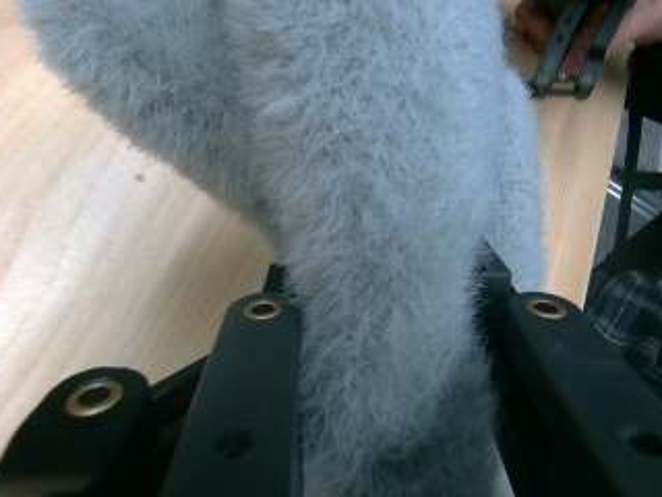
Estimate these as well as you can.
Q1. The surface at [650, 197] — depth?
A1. Measured from the camera, the surface at [650, 197] is 117.4 cm away.

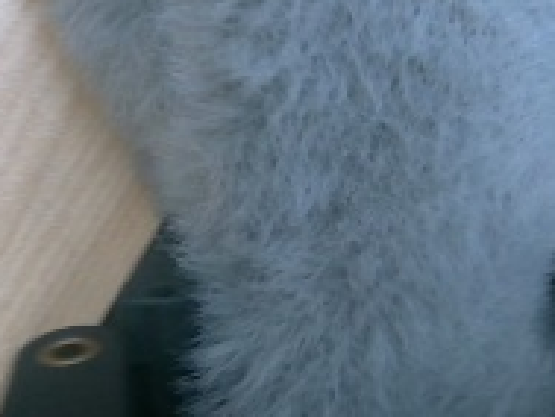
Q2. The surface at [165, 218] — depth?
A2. Measured from the camera, the surface at [165, 218] is 10.5 cm away.

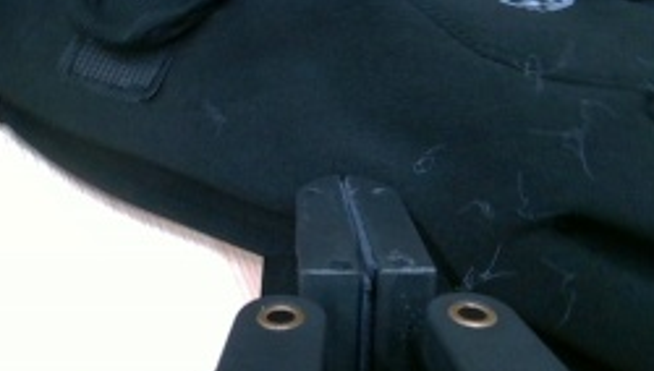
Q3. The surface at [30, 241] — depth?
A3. Measured from the camera, the surface at [30, 241] is 13.2 cm away.

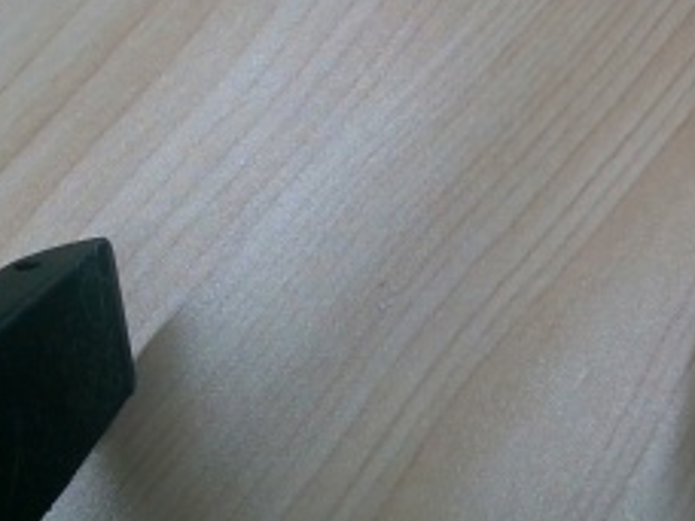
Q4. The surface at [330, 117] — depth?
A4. Measured from the camera, the surface at [330, 117] is 11.5 cm away.

